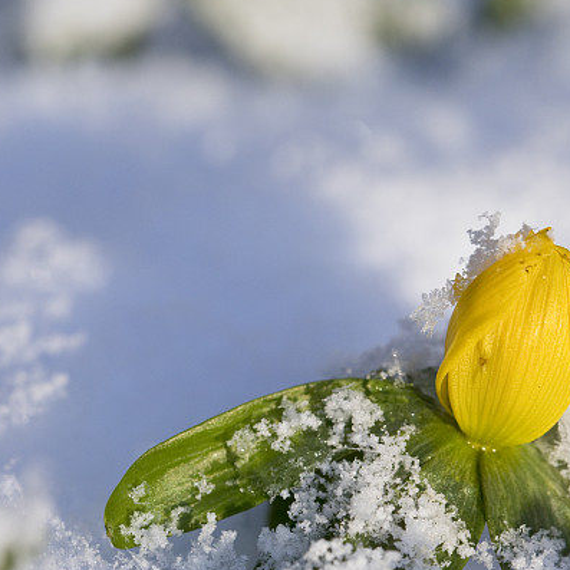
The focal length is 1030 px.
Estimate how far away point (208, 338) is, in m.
0.124
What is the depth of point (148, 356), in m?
0.119
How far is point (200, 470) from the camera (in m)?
0.090
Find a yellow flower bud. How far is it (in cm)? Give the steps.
Position in the image: (516, 343)
Edge pixels: (487, 444), (547, 229)
Apparent span = √((547 - 487)² + (444 - 229)²) = 223 px
Real span ≈ 2.0 cm
Distance = focal length × real span / apparent span = 1030 × 2.0 / 223 = 9.2 cm
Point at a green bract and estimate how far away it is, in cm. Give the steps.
Position in the image: (315, 440)
Edge pixels: (138, 461), (564, 483)
Apparent span = √((564 - 138)² + (483 - 461)²) = 427 px
Real span ≈ 3.8 cm
Distance = focal length × real span / apparent span = 1030 × 3.8 / 427 = 9.2 cm
